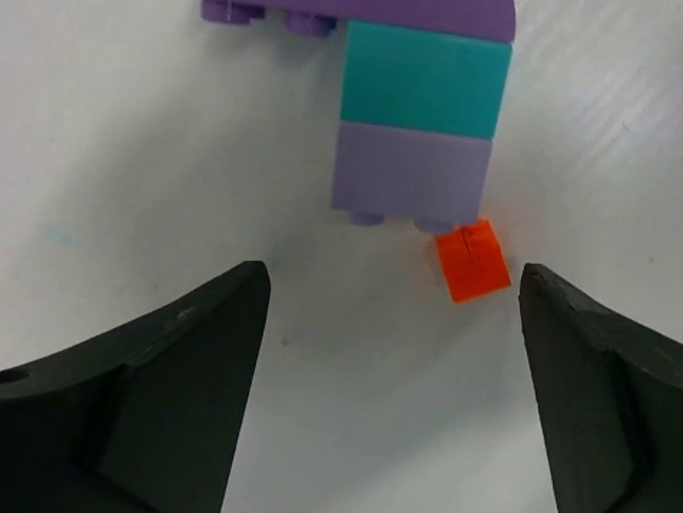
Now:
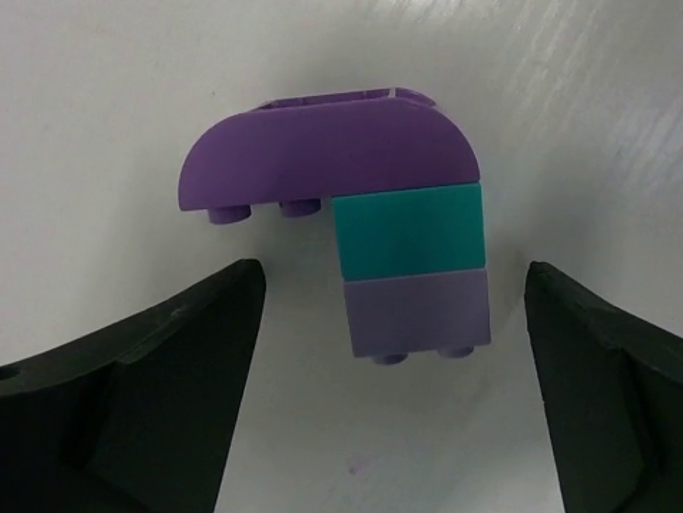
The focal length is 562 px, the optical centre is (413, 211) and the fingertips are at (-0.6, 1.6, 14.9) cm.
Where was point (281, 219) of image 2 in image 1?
[284, 36]
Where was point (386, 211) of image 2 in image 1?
[405, 51]
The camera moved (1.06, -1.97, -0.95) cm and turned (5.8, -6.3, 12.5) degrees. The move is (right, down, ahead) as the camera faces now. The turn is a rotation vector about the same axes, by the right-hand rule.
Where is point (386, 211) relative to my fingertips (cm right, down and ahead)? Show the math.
Same point in image 1: (405, 51)
Lens distortion: small
Corrected for the turn = (405, 51) rotated by (-5.8, 6.3, -12.5) degrees = (438, 109)
Parallax in y = 109 - 211 = -102 px
Pixels from centre = 109 - 211 = -102 px
Depth = (focal length * move down - pixels from centre * move ahead) / parallax = (562 * (-1.97) - (-102) * (-0.95)) / (-102) = (-1107.14 - 96.9) / (-102) = -1204.04 / (-102) = 11.8 cm
Right of the camera = (x - centre x) * depth / focal length = (386 - 413) * 11.8 / 562 = -0.6 cm
Down from the camera = (y - centre y) * depth / focal length = (211 - 211) * 11.8 / 562 = 0.0 cm
From the fingertips = (right, down, depth) - fingertips = (-0.6, 0.0, 11.8) - (-0.6, 1.6, 14.9) = (0.0, -1.6, -3.1) cm
If I closed now, would that point be between the fingertips? no
